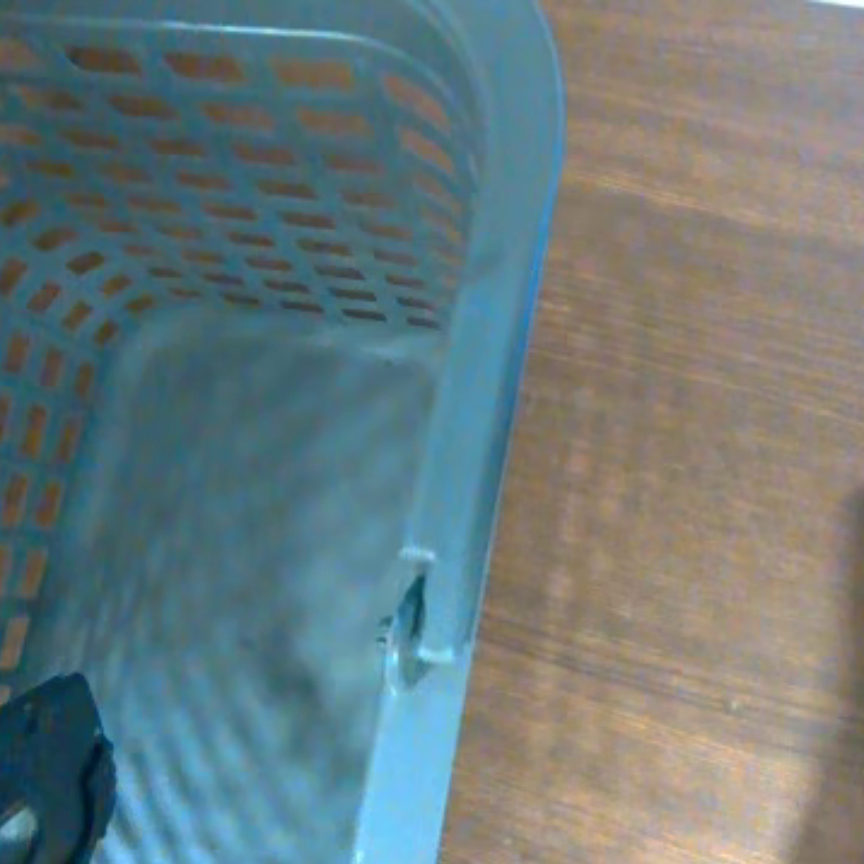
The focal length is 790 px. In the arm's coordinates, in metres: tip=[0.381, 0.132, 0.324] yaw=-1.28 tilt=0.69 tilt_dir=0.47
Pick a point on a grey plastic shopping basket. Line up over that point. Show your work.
Grey plastic shopping basket: pixel (133, 232)
Going straight down, the gripper lands at: (580, 638)
Gap right in the picture ≈ -0.196 m
Gap up in the picture ≈ 0.181 m
Picture right, in the arm's axes = (cos(yaw), sin(yaw)) = (cos(-1.28), sin(-1.28)) = (0.287, -0.958)
Picture up, in the arm's axes = (-sin(yaw), cos(yaw)) = (0.958, 0.287)
Move = gap right × picture right + gap up × picture up = -0.196 × (0.287, -0.958) + 0.181 × (0.958, 0.287) = (0.117, 0.240) m
New position = tip + move = (0.381, 0.132) + (0.117, 0.240) = (0.498, 0.372) m
Distance to move = √(0.117² + 0.240²) = 0.267 m
Already lined up (within 0.02 m)? 0.267 ≥ 0.02, so no
